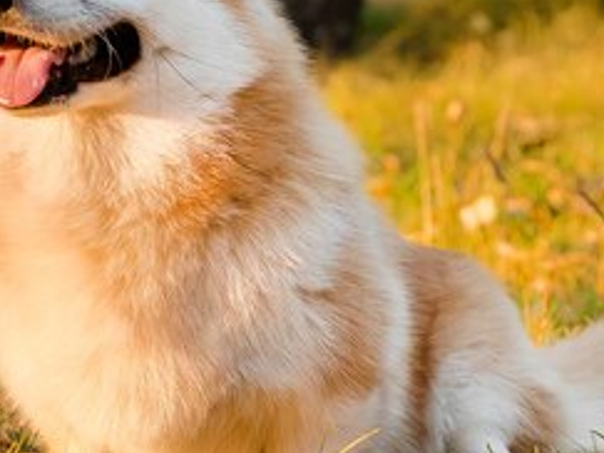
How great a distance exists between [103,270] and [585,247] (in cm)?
242

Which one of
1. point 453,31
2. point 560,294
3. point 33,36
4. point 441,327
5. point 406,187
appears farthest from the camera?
point 453,31

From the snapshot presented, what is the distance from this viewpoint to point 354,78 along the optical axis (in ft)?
24.1

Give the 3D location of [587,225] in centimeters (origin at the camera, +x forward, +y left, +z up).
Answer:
(515, -82, 0)

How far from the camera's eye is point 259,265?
8.94ft

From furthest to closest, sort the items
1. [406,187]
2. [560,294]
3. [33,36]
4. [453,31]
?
[453,31]
[406,187]
[560,294]
[33,36]

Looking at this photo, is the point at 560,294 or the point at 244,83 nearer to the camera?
the point at 244,83

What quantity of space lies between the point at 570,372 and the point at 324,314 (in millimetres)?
788

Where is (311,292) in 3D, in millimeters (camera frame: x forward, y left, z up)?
(2768, -15, -102)

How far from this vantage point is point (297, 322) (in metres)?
2.74

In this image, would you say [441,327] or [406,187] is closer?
[441,327]

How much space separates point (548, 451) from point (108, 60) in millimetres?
1087

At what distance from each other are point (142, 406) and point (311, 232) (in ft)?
1.24

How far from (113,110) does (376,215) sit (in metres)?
0.56

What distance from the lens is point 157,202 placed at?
2.75 meters

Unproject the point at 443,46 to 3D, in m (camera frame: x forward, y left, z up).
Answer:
(8.57, -0.68, 0.87)

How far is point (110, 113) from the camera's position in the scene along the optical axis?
2.78m

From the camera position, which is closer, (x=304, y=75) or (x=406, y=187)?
(x=304, y=75)

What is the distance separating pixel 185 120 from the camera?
276 centimetres

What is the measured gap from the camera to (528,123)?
6.34 m

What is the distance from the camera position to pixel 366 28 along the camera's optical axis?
9.24 meters

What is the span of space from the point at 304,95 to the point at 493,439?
695 mm

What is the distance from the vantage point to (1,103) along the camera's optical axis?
107 inches
